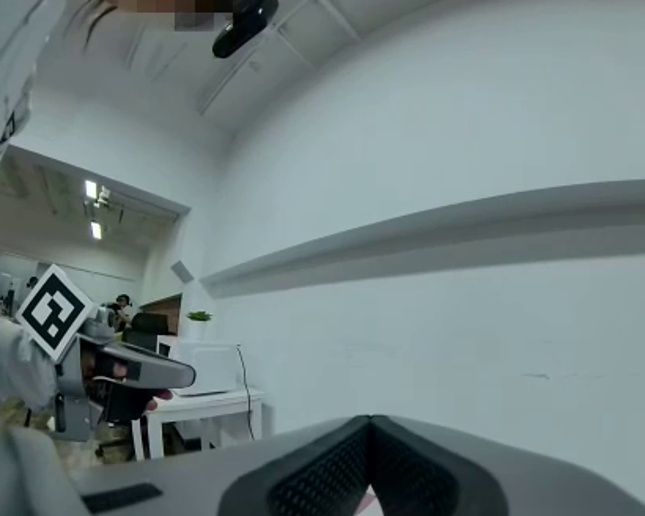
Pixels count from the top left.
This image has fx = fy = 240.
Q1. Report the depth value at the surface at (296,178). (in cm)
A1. 127.5 cm

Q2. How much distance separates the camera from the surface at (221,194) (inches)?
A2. 86.0 in

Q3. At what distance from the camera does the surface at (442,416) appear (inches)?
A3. 22.8 in

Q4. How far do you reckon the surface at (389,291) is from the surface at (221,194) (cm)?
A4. 191.1 cm

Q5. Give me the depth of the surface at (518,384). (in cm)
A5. 45.9 cm

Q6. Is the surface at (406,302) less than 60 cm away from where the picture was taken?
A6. no

